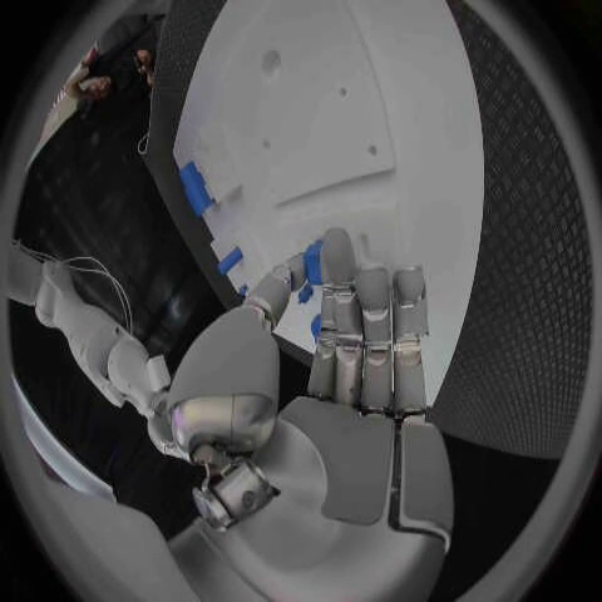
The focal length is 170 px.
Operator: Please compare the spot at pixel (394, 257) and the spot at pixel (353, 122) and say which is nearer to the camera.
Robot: the spot at pixel (353, 122)
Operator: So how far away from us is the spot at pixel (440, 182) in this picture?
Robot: 64 millimeters
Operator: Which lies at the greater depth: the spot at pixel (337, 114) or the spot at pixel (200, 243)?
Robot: the spot at pixel (200, 243)
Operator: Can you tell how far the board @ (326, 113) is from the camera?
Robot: 74 millimeters
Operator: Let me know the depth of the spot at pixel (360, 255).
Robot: 122 millimeters
